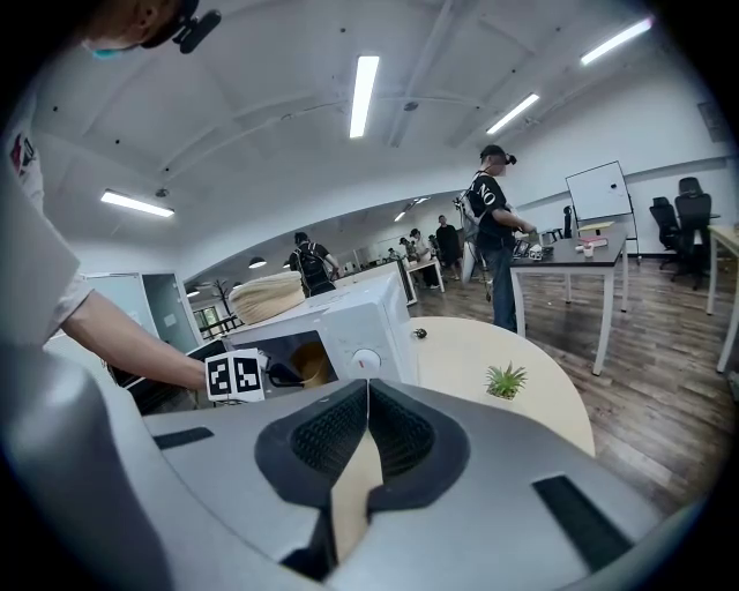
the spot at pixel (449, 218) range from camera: 5.5 meters
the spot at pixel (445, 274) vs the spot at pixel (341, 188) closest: The spot at pixel (341, 188)
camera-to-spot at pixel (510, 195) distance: 3.5 meters
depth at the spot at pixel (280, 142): 2.4 meters
